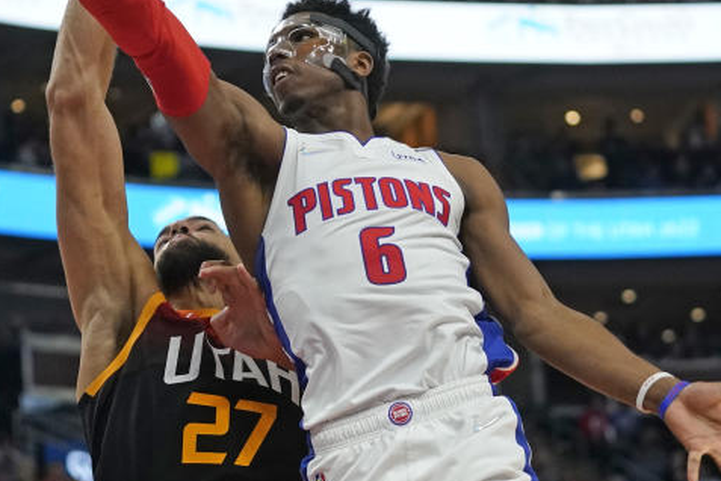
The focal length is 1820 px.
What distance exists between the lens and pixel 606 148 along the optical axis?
29148 mm

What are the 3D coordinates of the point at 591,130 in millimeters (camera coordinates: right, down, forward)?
(4113, -1951, 32479)

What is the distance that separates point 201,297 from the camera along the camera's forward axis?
15.8 feet

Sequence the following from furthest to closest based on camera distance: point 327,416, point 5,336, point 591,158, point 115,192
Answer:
1. point 591,158
2. point 5,336
3. point 115,192
4. point 327,416

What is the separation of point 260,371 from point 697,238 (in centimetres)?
2427

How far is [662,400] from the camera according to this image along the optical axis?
3.84m

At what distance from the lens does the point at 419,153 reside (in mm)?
4300

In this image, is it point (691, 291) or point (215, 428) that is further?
point (691, 291)

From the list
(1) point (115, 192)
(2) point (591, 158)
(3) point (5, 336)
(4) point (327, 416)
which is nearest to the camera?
(4) point (327, 416)

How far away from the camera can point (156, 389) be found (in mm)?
4455

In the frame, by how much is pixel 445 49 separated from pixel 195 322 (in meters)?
23.8

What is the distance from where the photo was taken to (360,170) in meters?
4.09

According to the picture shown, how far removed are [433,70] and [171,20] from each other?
2504cm

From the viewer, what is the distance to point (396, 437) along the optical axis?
12.4 feet

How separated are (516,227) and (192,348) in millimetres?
23332

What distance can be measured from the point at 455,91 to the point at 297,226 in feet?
88.5

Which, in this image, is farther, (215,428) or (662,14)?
(662,14)

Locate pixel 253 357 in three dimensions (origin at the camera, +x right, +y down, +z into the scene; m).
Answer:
(-0.25, 0.27, 4.25)

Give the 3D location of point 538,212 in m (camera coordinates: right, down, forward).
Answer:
(2.70, -0.43, 27.66)

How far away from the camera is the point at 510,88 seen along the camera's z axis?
30.7m

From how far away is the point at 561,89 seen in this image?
31062mm

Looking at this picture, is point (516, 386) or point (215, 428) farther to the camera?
point (516, 386)

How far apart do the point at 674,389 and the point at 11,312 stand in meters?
23.5
